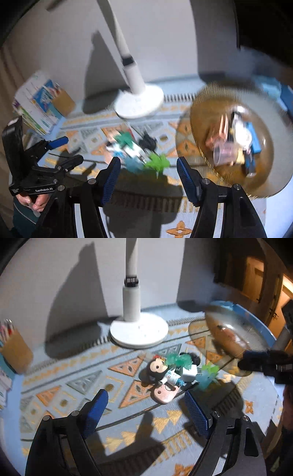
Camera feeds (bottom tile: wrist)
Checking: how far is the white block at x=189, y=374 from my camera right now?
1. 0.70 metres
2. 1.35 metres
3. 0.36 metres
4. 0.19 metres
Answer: 4
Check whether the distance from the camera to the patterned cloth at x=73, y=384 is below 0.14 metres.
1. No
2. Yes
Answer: 1
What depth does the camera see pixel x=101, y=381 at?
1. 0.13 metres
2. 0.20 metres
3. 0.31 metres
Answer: 2
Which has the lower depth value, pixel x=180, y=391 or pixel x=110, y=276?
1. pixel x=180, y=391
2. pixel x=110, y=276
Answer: 1
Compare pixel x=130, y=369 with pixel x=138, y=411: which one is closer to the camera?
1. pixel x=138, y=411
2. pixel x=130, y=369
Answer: 1
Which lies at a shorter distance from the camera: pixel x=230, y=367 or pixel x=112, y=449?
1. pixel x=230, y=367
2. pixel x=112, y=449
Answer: 2
